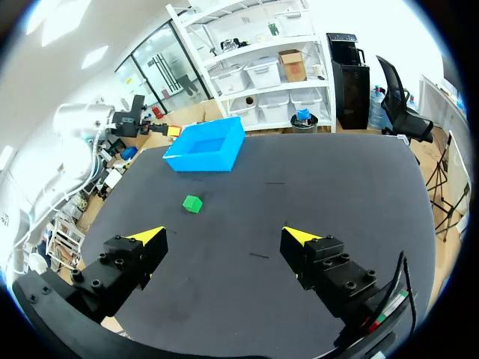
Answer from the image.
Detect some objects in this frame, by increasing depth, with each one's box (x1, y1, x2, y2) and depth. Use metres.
- green cube: [183, 195, 203, 213], 0.352 m
- blue plastic box: [163, 117, 245, 172], 0.532 m
- cardboard box: [278, 50, 307, 82], 0.946 m
- white metal shelf: [219, 79, 329, 101], 1.032 m
- clear plastic storage bin: [245, 57, 281, 89], 1.088 m
- trash can: [290, 114, 318, 133], 1.201 m
- clear plastic storage bin: [210, 64, 251, 95], 1.256 m
- clear plastic storage bin: [290, 88, 323, 120], 1.260 m
- clear plastic storage bin: [258, 91, 290, 123], 1.364 m
- clear plastic storage bin: [229, 97, 259, 127], 1.524 m

